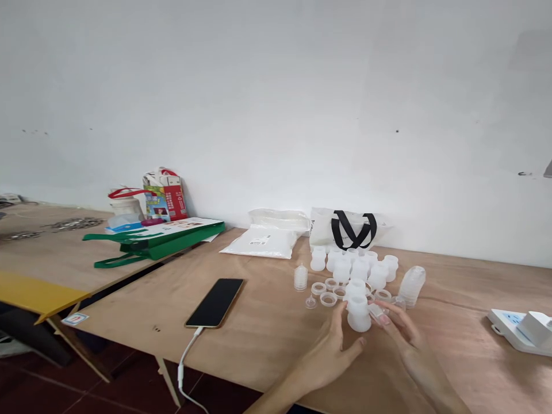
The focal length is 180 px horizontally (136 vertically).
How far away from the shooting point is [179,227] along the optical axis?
85.6 centimetres

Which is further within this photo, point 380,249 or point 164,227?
point 164,227

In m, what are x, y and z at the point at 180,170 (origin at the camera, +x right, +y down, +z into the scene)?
(-0.475, -0.246, 1.050)

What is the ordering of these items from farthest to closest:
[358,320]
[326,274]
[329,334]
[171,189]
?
1. [171,189]
2. [326,274]
3. [358,320]
4. [329,334]

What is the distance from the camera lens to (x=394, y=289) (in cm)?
47.2

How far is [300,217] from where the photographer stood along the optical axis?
80.8 cm

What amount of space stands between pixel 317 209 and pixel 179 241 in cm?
58.3

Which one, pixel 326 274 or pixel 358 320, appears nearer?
pixel 358 320

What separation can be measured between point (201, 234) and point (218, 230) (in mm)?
82

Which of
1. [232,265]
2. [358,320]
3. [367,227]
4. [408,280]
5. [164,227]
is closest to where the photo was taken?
[358,320]

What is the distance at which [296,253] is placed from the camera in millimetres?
723

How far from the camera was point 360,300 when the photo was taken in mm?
356

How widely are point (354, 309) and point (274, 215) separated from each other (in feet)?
1.932

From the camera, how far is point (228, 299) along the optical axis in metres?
0.497

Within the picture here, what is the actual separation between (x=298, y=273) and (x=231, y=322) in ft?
0.667

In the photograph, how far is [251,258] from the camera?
2.305ft

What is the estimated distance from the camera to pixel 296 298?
0.492m

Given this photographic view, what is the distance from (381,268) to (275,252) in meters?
0.359

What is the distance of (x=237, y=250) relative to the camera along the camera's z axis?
745 mm

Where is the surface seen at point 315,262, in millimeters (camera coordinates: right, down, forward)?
(133, 246, 595)

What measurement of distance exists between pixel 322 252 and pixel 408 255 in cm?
38.6

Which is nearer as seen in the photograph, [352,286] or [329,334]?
[329,334]

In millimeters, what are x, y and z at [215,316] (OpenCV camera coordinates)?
(-136, 340, 459)
